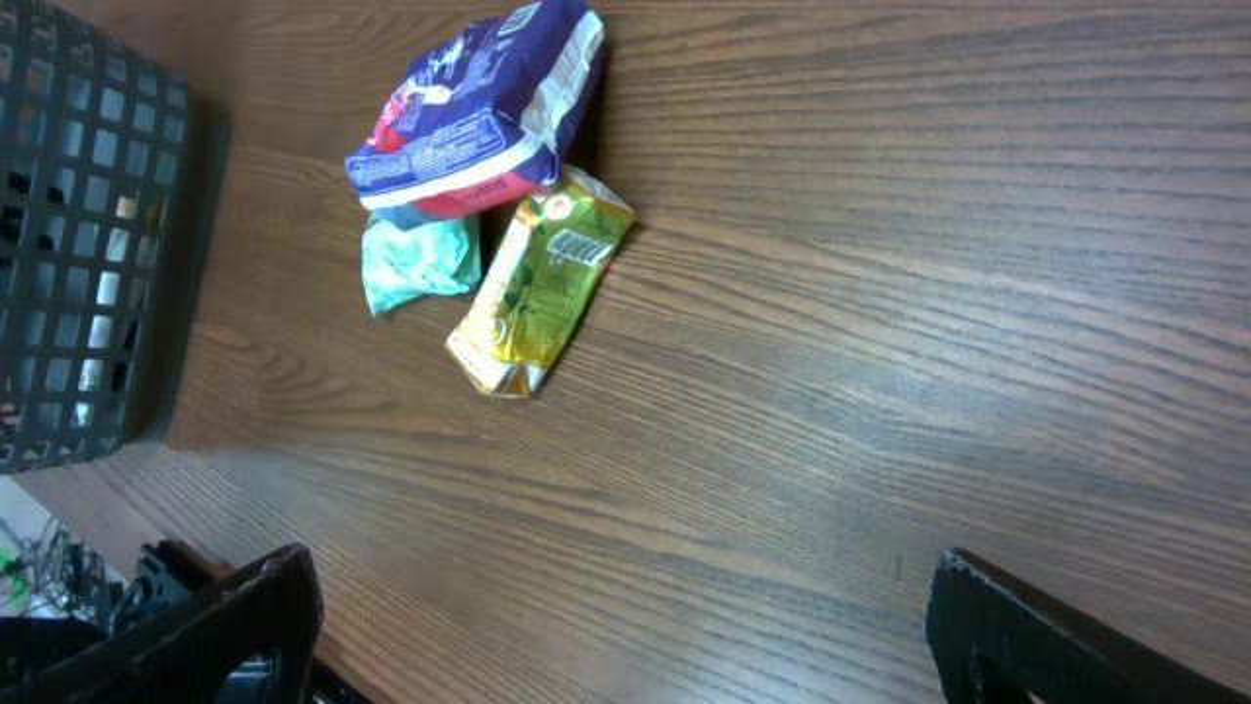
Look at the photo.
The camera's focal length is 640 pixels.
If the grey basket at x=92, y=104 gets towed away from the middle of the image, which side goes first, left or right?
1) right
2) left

2)

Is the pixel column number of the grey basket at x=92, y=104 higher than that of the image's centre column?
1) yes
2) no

2)

